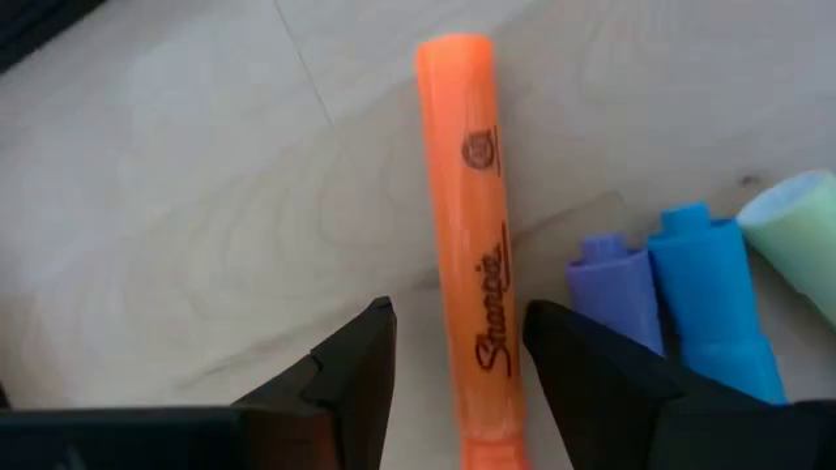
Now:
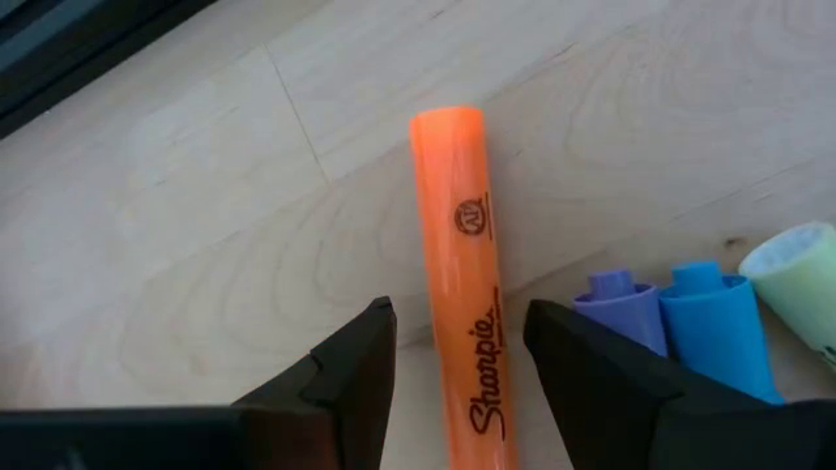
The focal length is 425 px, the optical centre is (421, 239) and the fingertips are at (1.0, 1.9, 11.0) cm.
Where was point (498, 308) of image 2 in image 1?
[506, 246]
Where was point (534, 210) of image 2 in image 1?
[544, 149]
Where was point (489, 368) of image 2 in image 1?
[495, 305]
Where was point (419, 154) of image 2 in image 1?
[426, 86]
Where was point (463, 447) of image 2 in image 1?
[468, 385]
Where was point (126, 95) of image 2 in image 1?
[119, 32]
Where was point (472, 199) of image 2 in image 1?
[480, 131]
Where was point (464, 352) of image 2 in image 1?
[471, 290]
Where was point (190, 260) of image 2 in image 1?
[188, 207]
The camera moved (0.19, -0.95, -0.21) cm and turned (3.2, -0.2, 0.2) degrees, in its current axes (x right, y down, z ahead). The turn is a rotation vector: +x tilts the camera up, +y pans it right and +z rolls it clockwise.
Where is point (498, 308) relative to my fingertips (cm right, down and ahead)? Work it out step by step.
Same point in image 1: (506, 246)
Lens distortion: small
Corrected for the turn = (506, 246) rotated by (-3.2, 0.2, -0.2) degrees = (508, 270)
Shift in y = 270 - 308 = -38 px
Pixels from centre = 270 - 239 = 31 px
Depth = (focal length × move down - pixels from centre × move ahead) / shift = (425 × (-0.95) - 31 × (-0.21)) / (-38) = (-403.75 - (-6.51)) / (-38) = -397.24 / (-38) = 10.5 cm
Right of the camera = (x - centre x) × depth / focal length = (498 - 421) × 10.5 / 425 = 1.9 cm
Down from the camera = (y - centre y) × depth / focal length = (308 - 239) × 10.5 / 425 = 1.7 cm
From the fingertips = (right, down, depth) - fingertips = (1.9, 1.7, 10.5) - (1.0, 1.9, 11.0) = (0.9, -0.2, -0.5) cm
If I closed now, would that point be between the fingertips? yes
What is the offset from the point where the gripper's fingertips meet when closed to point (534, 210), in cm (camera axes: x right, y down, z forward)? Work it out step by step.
Same point in image 1: (544, 149)
Lens distortion: small
Corrected for the turn = (544, 149) rotated by (-3.2, 0.2, -0.2) degrees = (544, 173)
Shift in y = 173 - 210 = -37 px
Pixels from centre = 173 - 239 = -66 px
Depth = (focal length × move down - pixels from centre × move ahead) / shift = (425 × (-0.95) - (-66) × (-0.21)) / (-37) = (-403.75 - 13.86) / (-37) = -417.61 / (-37) = 11.3 cm
Right of the camera = (x - centre x) × depth / focal length = (534 - 421) × 11.3 / 425 = 3.0 cm
Down from the camera = (y - centre y) × depth / focal length = (210 - 239) × 11.3 / 425 = -0.8 cm
From the fingertips = (right, down, depth) - fingertips = (3.0, -0.8, 11.3) - (1.0, 1.9, 11.0) = (2.0, -2.7, 0.3) cm
If I closed now, would that point be between the fingertips? no
